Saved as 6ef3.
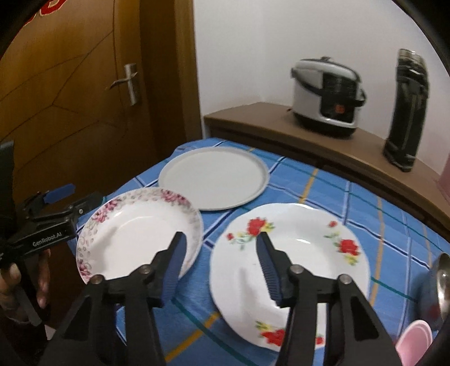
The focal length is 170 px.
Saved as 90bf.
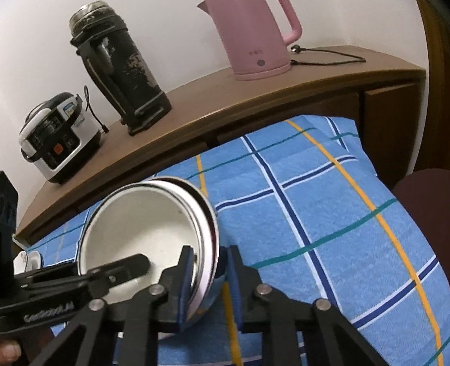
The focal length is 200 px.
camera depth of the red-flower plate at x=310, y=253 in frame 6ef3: 7.0in.
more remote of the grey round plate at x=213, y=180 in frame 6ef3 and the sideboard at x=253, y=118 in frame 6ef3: The sideboard.
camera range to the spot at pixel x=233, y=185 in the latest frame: 9.2in.
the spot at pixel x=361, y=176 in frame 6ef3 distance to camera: 11.3in.
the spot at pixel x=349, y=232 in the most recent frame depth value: 5.8in.
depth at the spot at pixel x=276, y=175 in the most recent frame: 8.9in.
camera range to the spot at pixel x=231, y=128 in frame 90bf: 13.2in.
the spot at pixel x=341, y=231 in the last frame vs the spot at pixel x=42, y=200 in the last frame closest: The spot at pixel x=341, y=231 in the last frame.
